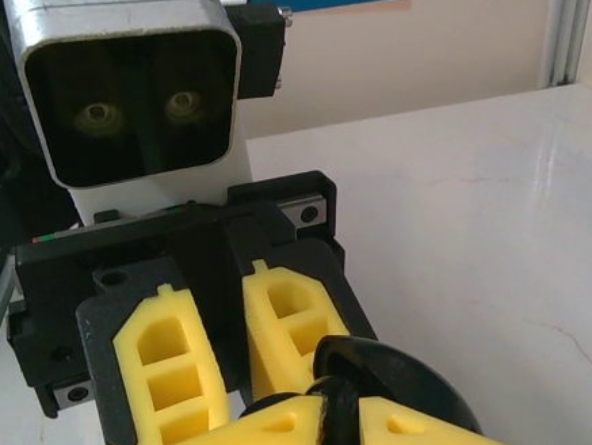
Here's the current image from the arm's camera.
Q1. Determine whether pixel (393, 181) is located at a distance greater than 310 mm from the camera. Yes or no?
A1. Yes.

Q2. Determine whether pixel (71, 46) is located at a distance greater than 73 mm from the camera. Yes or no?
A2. Yes.

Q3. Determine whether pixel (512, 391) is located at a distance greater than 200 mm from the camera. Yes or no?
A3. Yes.

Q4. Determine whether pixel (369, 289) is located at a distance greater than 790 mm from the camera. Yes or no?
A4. No.

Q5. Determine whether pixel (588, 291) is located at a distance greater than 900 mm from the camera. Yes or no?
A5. No.

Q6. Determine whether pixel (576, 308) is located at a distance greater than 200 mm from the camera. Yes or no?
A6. Yes.

